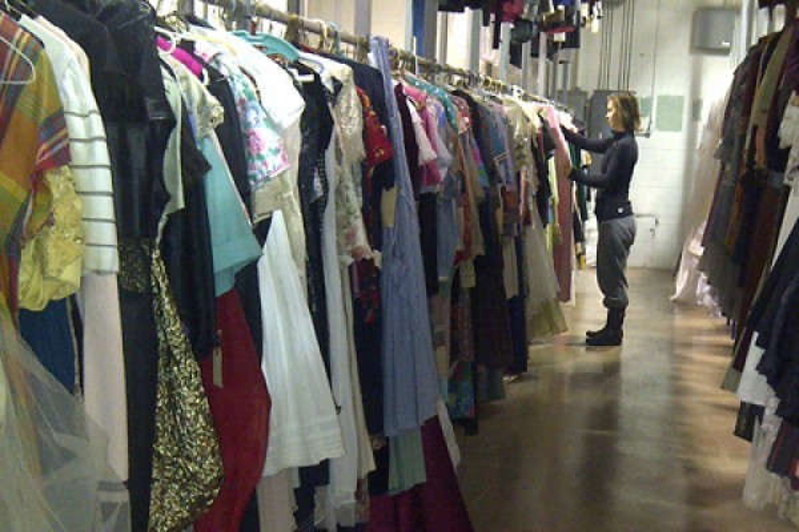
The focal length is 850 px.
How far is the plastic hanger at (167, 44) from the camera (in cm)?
163.6
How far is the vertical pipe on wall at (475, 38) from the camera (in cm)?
487.9
